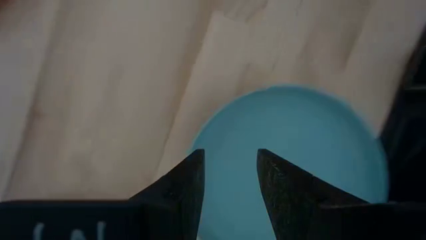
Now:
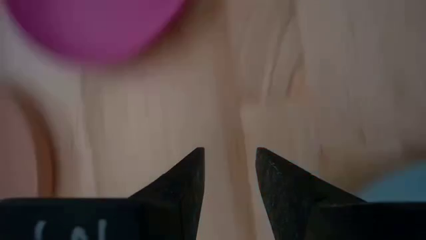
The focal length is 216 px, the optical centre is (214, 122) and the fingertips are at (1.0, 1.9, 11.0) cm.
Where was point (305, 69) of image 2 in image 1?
[267, 9]
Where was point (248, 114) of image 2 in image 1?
[217, 23]
